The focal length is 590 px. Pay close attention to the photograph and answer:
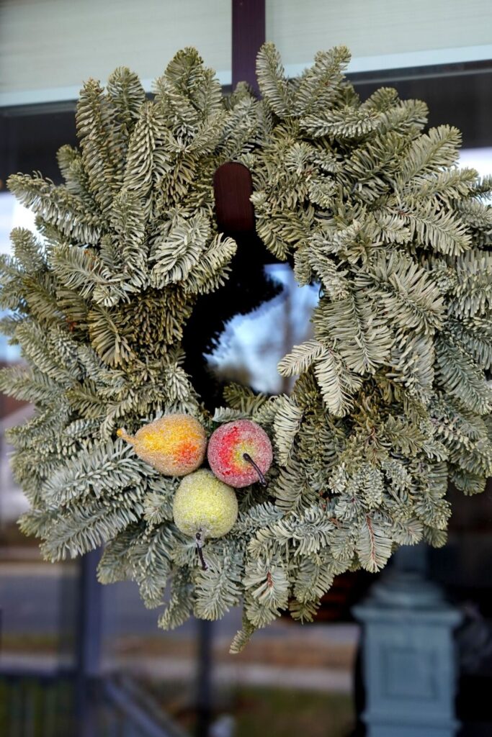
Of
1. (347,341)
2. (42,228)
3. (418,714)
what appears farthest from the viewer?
(418,714)

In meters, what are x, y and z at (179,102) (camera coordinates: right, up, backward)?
(-0.07, 0.27, -0.61)

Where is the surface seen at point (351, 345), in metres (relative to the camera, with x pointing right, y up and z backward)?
(0.10, 0.02, -0.57)

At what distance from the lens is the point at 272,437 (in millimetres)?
633

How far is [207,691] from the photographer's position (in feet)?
3.12

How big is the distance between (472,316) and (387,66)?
47 cm

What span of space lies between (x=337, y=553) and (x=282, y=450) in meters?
0.11

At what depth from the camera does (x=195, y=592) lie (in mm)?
635

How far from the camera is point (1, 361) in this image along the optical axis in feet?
3.34

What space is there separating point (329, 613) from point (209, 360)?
0.43 m

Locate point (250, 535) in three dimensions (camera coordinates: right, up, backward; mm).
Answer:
(5, -179, -631)

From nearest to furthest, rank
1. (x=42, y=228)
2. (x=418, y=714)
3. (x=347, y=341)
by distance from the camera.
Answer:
(x=347, y=341), (x=42, y=228), (x=418, y=714)

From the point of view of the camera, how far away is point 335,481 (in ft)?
1.91

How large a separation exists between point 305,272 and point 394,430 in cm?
18

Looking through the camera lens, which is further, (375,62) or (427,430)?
(375,62)

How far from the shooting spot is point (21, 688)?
102cm

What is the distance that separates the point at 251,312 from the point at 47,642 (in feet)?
2.27

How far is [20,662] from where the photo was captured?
1.02 m

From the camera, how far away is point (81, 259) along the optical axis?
1.99 feet

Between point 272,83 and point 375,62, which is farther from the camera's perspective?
point 375,62

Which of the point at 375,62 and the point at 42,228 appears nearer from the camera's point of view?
the point at 42,228

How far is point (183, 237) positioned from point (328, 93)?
0.70 feet

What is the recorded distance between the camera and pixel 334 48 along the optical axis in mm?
604
